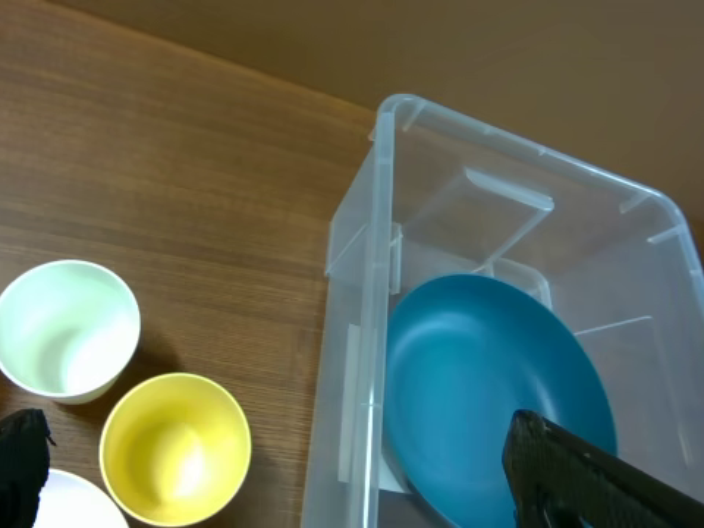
Does the large blue bowl at (486, 357) lie left or right of the jaws? Tell me briefly.
Answer: The large blue bowl at (486, 357) lies to the gripper's right.
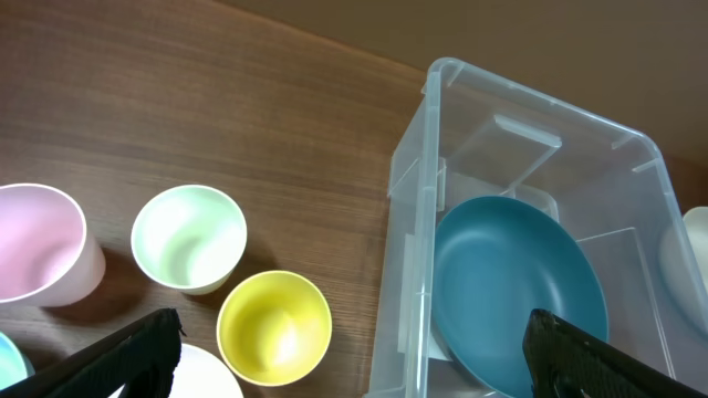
Does the large blue bowl at (512, 265) lie left or right of the jaws? Tell me briefly.
Answer: The large blue bowl at (512, 265) lies to the gripper's right.
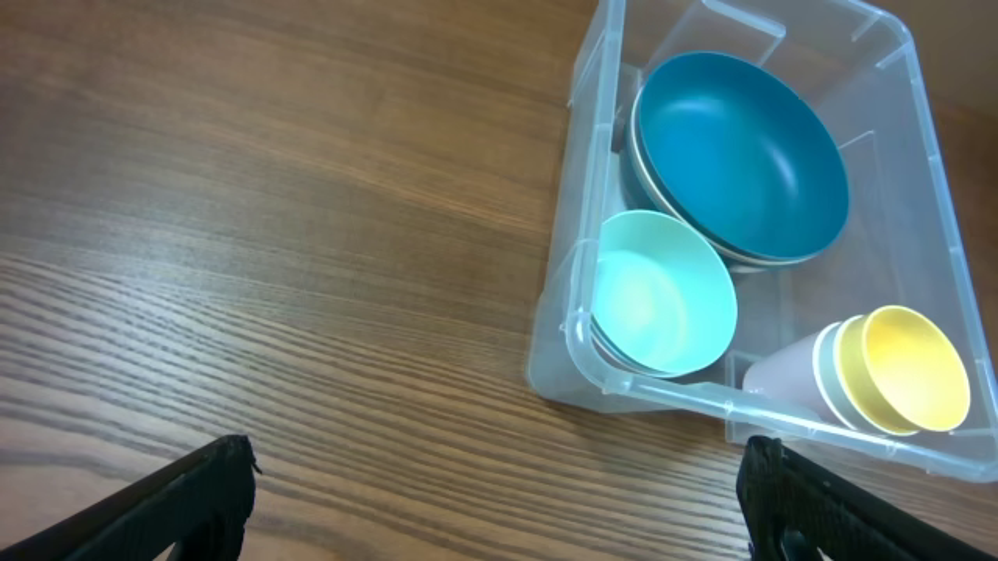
Does the yellow cup at (906, 382) lie left or right of the jaws? Tell me briefly.
Answer: The yellow cup at (906, 382) lies to the gripper's right.
